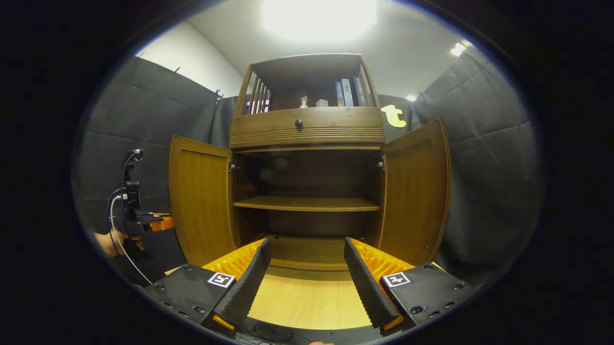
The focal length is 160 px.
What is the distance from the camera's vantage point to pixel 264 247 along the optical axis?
131 millimetres

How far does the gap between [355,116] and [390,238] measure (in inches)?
18.03

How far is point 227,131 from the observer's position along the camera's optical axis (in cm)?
110.2

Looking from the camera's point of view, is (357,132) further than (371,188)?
No

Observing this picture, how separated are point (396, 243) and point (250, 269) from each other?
39.9 centimetres

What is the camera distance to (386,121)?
3.585 feet

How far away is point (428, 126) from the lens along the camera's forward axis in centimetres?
20.8

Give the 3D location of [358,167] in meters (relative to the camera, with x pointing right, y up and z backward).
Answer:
(0.292, 0.055, -0.862)

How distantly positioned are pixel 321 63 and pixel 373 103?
1.342 feet

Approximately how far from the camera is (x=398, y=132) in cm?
105.6

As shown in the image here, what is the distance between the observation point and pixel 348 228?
868 millimetres

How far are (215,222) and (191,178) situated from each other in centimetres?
20.0

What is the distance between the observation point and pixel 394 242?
347 mm

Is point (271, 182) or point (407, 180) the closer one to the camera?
point (407, 180)

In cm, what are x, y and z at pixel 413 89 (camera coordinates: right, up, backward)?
(112.7, 105.6, -109.9)

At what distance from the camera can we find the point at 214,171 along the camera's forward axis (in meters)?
0.448

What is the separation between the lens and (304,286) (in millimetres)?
464

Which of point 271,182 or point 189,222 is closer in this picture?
point 189,222

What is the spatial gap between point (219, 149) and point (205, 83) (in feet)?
4.354

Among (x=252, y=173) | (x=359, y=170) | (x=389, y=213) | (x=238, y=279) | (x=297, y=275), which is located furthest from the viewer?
(x=359, y=170)

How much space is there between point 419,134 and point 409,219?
0.219m

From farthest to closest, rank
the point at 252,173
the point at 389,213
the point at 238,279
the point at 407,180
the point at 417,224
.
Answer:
the point at 252,173 > the point at 389,213 > the point at 407,180 > the point at 417,224 > the point at 238,279

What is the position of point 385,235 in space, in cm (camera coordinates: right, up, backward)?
(24.9, -21.6, -41.7)
